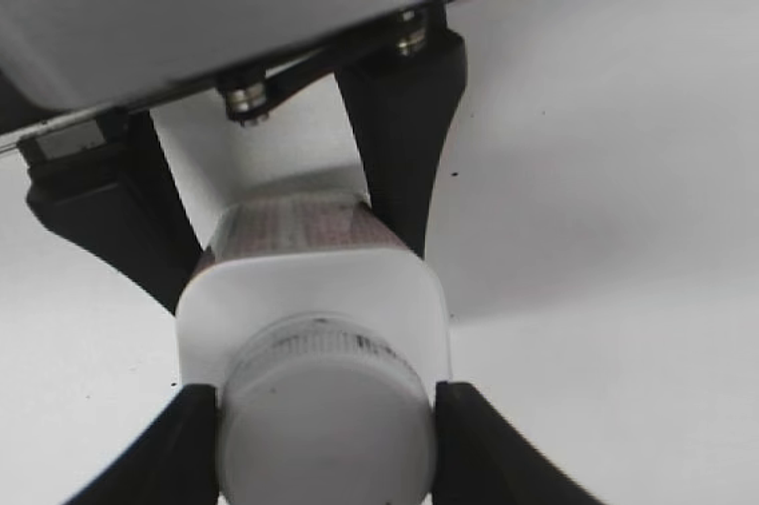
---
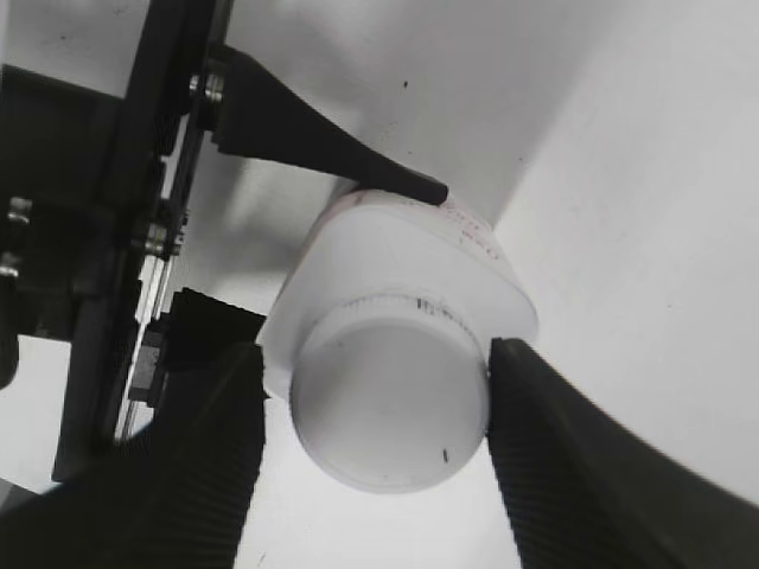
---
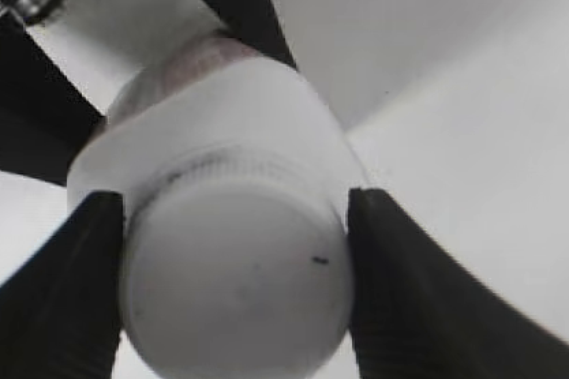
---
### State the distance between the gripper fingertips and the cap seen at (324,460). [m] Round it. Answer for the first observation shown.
around 0.01 metres

